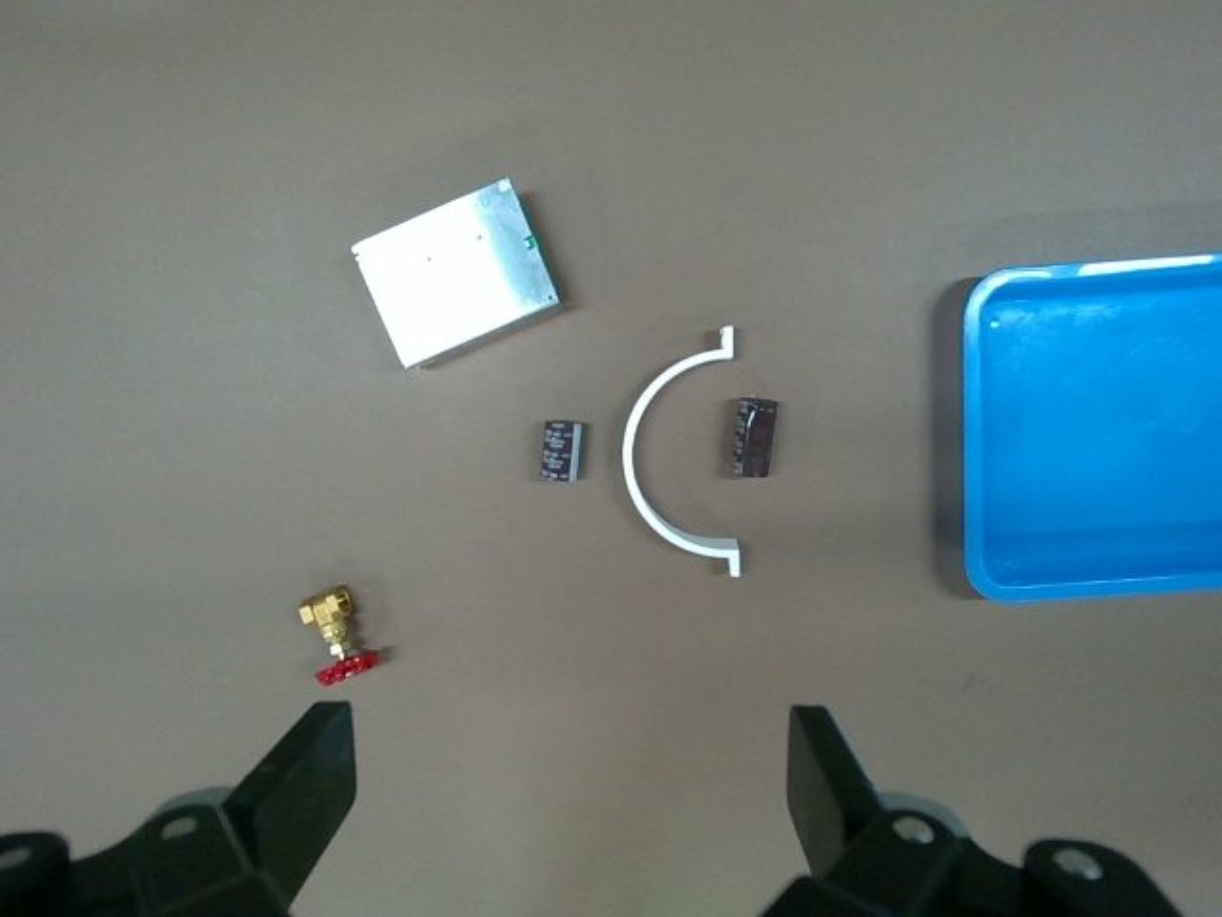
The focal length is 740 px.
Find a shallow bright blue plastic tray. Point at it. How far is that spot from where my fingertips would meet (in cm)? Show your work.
Where the fingertips would meet: at (570, 746), depth ≈ 16.4 cm
Shallow bright blue plastic tray: at (1093, 362), depth ≈ 59.4 cm
Ahead = object depth − fingertip depth = 59.4 − 16.4 = 43.0 cm
Right of the fingertips ≈ 39.6 cm
Down from the fingertips ≈ -14.7 cm
Distance = √(ahead² + right² + down²) = √(43.0² + 39.6² + (-14.7)²) = 60.3 cm
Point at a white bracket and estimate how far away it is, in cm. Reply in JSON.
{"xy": [701, 545], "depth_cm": 59.8}
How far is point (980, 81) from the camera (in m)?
0.57
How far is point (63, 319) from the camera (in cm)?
60.2
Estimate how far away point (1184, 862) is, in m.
0.66
